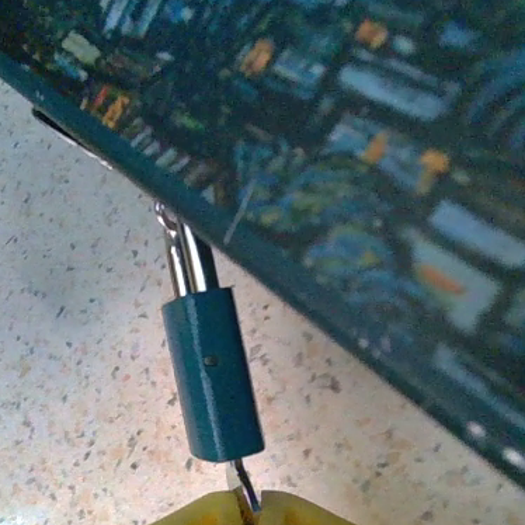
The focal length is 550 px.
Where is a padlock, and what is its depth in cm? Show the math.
Location: (211, 376)
Edge pixels: (172, 364), (244, 349)
Span in pixels = √((244 − 172)² + (364 − 349)²) = 74 px
True span ≈ 1.1 cm
Distance from the camera = focal length × true span ÷ span in pixels = 550 × 1.1 ÷ 74 = 8.2 cm
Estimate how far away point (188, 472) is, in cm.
13.5
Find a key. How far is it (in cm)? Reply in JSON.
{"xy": [243, 490], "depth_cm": 8.8}
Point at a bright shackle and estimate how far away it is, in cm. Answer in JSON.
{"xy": [188, 264], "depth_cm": 8.0}
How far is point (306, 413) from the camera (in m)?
0.119
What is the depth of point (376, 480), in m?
0.108
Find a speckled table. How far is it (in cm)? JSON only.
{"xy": [3, 440], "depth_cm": 18.3}
